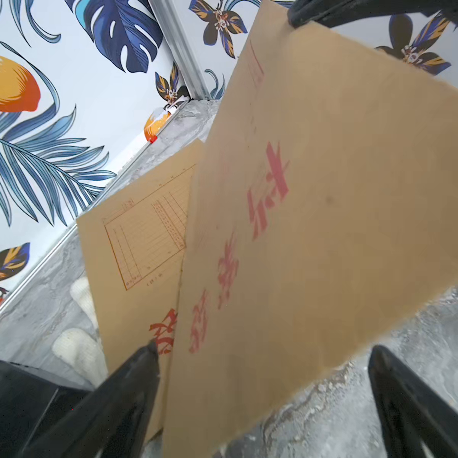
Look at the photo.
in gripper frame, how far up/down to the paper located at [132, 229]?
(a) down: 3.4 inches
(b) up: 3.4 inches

a

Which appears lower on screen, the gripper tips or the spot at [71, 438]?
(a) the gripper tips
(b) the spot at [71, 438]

b

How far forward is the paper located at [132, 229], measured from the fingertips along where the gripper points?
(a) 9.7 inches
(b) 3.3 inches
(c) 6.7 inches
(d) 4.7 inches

a

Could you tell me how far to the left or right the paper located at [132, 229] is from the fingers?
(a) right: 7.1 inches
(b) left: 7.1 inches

b

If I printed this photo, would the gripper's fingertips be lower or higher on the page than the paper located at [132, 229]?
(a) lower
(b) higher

a

